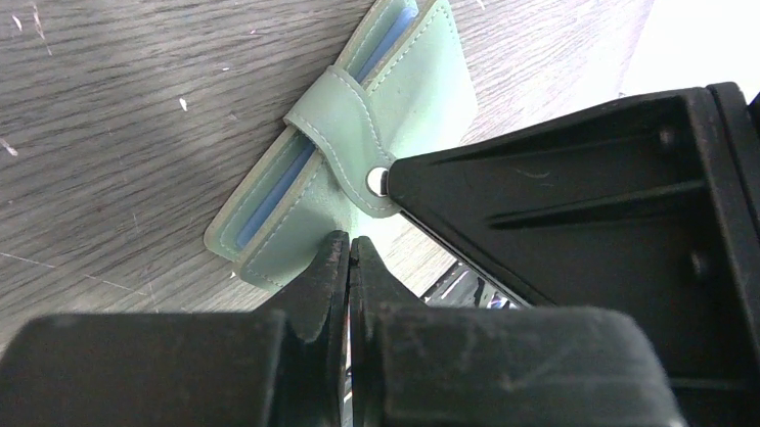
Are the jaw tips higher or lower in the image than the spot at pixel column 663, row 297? Higher.
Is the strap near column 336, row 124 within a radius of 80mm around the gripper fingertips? Yes.
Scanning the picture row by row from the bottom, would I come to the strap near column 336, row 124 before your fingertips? No.
